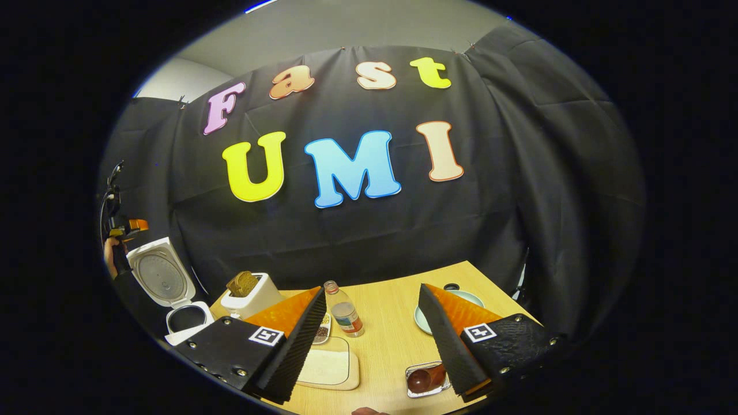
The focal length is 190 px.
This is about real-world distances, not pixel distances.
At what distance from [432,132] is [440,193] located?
30.4 centimetres

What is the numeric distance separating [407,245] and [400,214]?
15.0 cm

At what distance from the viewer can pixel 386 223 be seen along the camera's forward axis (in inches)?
29.11

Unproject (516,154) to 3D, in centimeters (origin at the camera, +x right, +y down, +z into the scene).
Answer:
(69.8, -31.0, 64.5)

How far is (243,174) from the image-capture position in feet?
2.105

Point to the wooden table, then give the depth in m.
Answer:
(386, 323), 0.443 m

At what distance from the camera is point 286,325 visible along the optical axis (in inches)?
3.03

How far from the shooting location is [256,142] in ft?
2.081

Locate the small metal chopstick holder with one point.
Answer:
(410,394)

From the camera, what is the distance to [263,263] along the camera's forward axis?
2.314 ft

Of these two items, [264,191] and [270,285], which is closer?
[270,285]

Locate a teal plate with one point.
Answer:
(424,323)

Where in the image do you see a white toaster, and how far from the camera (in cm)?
(254,297), 40.6 cm

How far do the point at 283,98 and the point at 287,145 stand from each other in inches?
10.98

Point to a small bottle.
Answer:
(344,314)

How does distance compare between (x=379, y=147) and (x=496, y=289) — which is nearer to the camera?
(x=496, y=289)

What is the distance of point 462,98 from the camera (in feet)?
2.283

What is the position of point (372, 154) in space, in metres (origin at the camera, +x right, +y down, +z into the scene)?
(0.009, -0.258, 0.711)

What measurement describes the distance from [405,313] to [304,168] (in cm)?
68.1

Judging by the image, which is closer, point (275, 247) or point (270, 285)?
point (270, 285)

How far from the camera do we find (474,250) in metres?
0.759

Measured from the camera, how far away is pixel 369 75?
2.207 ft
